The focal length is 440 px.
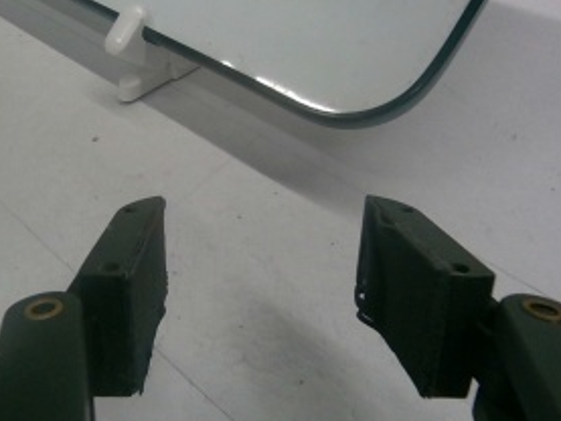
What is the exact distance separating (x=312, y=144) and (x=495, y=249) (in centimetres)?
7.7

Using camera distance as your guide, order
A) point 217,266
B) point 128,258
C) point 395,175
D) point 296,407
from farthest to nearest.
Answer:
point 395,175, point 217,266, point 296,407, point 128,258

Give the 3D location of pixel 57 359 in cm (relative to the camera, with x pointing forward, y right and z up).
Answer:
(5.2, -2.8, -1.9)

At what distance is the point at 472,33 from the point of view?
9.97 inches

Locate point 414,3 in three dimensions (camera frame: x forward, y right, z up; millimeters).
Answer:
(143, 41, 65)

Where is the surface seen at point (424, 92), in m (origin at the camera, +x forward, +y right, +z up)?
(0.142, 0.044, 0.037)

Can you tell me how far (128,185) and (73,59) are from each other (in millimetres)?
94

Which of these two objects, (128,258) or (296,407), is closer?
(128,258)

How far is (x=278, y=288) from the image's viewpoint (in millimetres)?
142

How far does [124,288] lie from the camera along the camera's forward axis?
66mm

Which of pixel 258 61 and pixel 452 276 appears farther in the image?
pixel 258 61

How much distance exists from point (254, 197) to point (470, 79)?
0.13 m

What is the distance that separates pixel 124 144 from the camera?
176mm

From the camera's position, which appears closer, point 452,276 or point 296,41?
point 452,276

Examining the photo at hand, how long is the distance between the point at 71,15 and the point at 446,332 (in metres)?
0.25

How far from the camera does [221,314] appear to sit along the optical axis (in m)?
0.14

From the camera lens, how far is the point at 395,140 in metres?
0.19

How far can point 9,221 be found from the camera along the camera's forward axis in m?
0.15

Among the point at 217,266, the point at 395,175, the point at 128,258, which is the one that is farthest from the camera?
the point at 395,175

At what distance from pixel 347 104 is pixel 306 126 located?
0.154 ft

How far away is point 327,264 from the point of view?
150 millimetres

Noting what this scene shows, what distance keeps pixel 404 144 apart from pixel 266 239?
0.08 m

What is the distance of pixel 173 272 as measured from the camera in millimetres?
142
